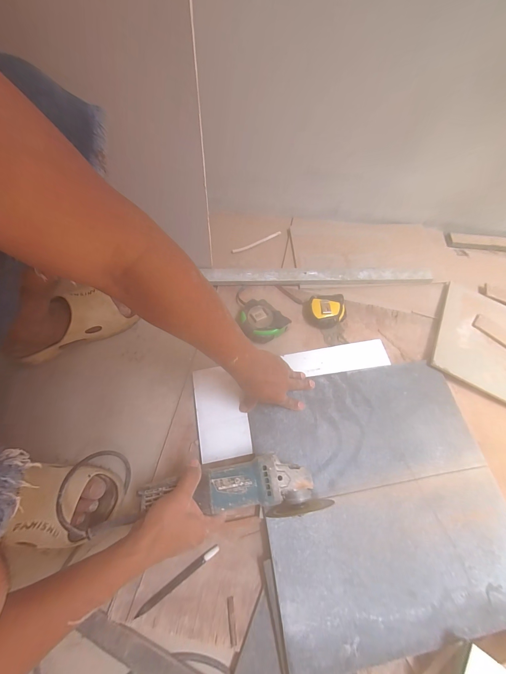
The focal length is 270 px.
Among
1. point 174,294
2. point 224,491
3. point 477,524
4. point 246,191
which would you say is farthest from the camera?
point 246,191

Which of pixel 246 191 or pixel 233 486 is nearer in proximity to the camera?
pixel 233 486

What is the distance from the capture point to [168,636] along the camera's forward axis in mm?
380

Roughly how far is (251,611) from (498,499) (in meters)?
0.429

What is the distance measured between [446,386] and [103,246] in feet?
1.989

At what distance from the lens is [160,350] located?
55.7 cm

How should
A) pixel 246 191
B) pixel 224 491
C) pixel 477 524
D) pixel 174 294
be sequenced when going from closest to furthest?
pixel 174 294 < pixel 224 491 < pixel 477 524 < pixel 246 191

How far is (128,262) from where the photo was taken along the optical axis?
21.2cm

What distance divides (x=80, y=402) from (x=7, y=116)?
1.516 ft

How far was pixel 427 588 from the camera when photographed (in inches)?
15.30

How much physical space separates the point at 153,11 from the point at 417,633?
78.1cm

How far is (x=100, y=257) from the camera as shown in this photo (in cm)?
19.9

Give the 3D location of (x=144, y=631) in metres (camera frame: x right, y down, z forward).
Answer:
(-0.152, 0.414, 0.380)

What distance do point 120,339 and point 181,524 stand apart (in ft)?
1.207

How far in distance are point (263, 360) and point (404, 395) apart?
304 millimetres

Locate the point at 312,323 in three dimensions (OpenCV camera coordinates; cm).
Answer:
(12.8, -3.0, 58.5)

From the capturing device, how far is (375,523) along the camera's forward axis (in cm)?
41.8

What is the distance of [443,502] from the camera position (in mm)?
435

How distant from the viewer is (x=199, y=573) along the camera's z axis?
41.4cm

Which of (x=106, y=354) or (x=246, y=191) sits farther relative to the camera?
(x=246, y=191)

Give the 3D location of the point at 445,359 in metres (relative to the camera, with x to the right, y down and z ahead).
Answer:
(0.380, 0.044, 0.533)

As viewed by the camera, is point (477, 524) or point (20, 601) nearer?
point (20, 601)

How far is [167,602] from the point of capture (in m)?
0.396
